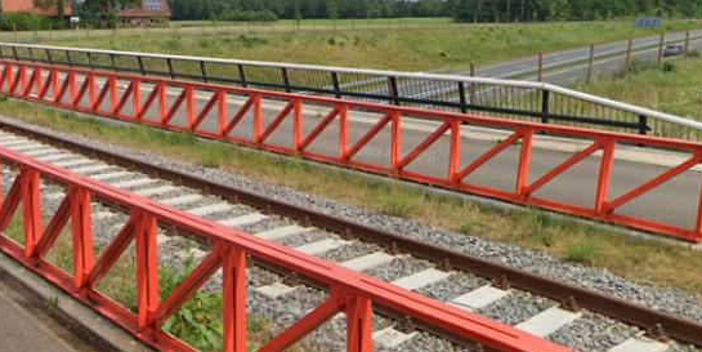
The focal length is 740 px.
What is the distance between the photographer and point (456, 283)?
763 cm

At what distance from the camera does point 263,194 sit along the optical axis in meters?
11.5

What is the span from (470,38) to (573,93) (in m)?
56.5

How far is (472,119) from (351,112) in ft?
28.5

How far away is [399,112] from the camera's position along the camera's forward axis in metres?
12.1

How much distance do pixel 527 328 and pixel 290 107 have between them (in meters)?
8.80

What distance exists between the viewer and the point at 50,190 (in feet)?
37.4

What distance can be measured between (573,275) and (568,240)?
116 centimetres

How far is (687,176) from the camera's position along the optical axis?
12.5 metres

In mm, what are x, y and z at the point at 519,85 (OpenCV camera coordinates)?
(3620, -1933, 16039)

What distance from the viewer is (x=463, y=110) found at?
54.7 ft

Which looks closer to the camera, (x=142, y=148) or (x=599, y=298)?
(x=599, y=298)

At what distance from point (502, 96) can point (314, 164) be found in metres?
9.04

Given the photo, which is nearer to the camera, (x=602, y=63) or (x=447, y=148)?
(x=447, y=148)

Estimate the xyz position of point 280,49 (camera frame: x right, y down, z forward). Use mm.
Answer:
(-5104, -9080, 53506)

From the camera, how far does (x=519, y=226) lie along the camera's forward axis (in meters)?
9.70

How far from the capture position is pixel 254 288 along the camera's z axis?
24.4 ft

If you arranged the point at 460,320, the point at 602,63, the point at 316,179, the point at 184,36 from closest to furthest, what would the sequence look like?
the point at 460,320 < the point at 316,179 < the point at 602,63 < the point at 184,36

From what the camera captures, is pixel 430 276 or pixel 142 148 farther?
pixel 142 148

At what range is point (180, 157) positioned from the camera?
14552 millimetres

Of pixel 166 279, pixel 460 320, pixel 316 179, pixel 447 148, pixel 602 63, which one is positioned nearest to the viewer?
pixel 460 320

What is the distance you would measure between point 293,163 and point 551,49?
59412 mm

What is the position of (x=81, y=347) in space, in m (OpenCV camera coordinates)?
(-2.18, 1.39, 5.96)
